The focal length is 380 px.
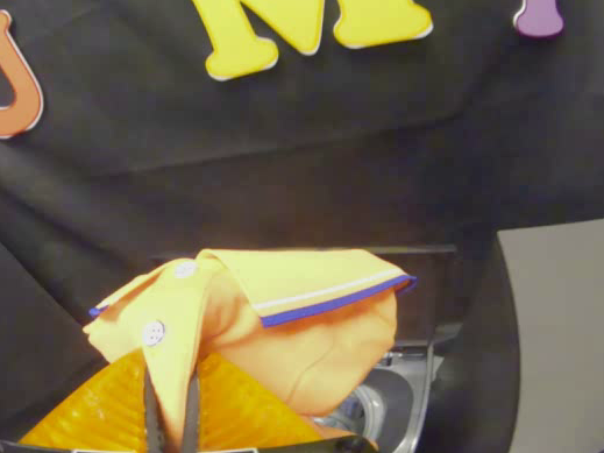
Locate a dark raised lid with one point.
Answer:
(421,269)

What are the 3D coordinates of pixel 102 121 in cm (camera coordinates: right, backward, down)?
(-36.1, -60.1, -22.6)

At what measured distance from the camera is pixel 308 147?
65.3 centimetres

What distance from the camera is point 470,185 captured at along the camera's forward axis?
73.2 centimetres

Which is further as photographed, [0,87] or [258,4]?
[0,87]

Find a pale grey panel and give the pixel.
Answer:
(596, 334)

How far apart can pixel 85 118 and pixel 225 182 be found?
1.016 ft

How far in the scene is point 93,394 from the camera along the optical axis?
9.1 centimetres

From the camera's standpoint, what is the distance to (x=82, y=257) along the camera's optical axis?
914 millimetres

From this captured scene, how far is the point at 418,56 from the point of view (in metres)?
0.520

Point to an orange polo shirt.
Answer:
(288,323)

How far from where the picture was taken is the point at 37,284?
2.915 ft

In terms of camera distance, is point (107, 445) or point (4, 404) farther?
point (4, 404)

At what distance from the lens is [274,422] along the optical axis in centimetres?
9.3

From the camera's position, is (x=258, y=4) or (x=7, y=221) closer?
(x=258, y=4)

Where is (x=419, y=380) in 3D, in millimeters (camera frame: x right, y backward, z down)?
(176, -448, 231)

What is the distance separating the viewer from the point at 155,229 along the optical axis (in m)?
0.829

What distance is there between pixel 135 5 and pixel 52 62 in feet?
0.690

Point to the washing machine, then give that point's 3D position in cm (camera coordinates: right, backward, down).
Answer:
(392,410), at (15.2, -45.7, 28.9)

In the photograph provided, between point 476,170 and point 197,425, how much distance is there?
752 millimetres

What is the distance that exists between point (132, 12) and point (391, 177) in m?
0.566
